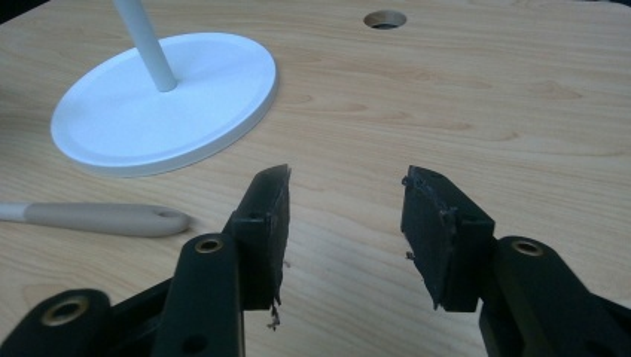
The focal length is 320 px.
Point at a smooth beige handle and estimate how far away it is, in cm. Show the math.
Location: (110, 219)
Edge pixels: (94, 204), (94, 231)
Span in pixels = 231 - 204 = 27 px
Real span ≈ 1.7 cm
Distance = focal length * real span / span in pixels = 320 * 1.7 / 27 = 20.1 cm
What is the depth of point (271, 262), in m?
0.077
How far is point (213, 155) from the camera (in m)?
0.259
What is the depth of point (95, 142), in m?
0.267
